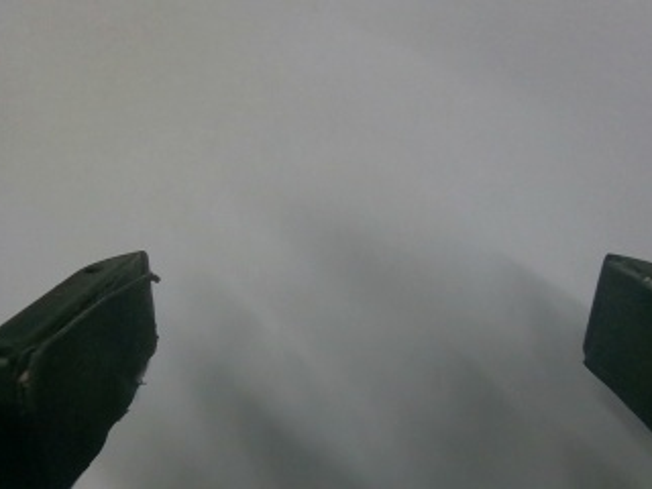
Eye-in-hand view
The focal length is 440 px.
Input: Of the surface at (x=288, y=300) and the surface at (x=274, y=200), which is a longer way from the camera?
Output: the surface at (x=274, y=200)
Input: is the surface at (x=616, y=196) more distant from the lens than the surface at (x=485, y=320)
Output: yes
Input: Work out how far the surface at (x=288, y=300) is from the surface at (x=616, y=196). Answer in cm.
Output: 11.6 centimetres
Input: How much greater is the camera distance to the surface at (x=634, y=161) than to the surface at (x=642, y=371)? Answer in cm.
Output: 8.2 centimetres
